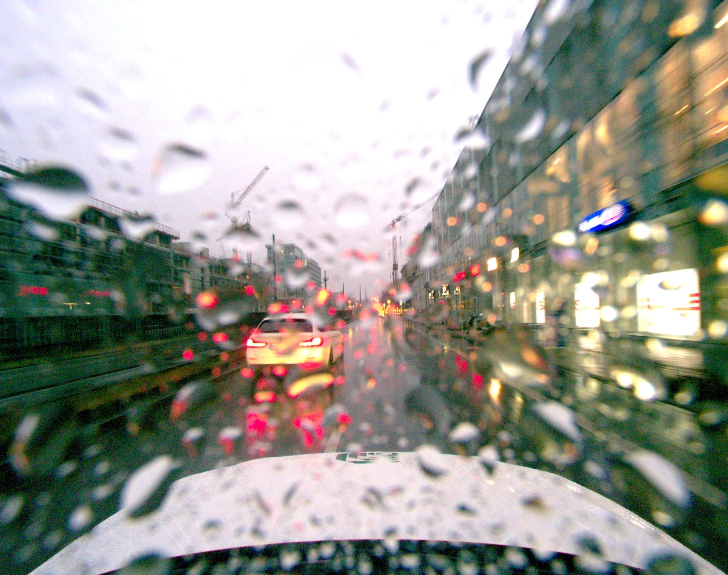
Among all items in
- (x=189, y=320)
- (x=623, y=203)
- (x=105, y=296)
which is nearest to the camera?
(x=189, y=320)

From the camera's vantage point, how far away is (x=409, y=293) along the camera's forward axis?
240ft

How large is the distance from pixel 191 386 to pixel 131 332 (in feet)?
5.82

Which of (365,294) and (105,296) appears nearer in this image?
(105,296)

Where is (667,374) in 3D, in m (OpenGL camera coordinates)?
(5.66, -1.62, -7.10)

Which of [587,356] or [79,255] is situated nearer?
[587,356]

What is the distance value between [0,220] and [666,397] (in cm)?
6626

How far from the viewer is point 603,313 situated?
38123mm

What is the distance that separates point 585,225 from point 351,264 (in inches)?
1922

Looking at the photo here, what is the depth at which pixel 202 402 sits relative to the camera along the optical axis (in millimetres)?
6983

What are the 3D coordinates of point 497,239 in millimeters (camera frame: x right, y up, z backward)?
(5836, 2066, -16884)

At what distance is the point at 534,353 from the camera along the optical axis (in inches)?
484

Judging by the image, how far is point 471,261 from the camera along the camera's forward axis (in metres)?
26.6

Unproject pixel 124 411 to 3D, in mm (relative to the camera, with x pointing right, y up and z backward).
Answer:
(-3611, -1850, -5644)

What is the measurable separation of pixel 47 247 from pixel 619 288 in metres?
68.2

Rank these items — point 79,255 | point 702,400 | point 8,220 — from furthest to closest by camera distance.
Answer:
point 79,255
point 8,220
point 702,400

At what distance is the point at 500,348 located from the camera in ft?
47.9

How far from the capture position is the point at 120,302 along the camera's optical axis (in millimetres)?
18136

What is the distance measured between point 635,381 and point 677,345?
6.40 meters

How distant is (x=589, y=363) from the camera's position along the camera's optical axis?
32.3 ft

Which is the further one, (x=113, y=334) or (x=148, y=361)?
(x=148, y=361)

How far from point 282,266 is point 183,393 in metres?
2.90

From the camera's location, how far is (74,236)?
57943 mm
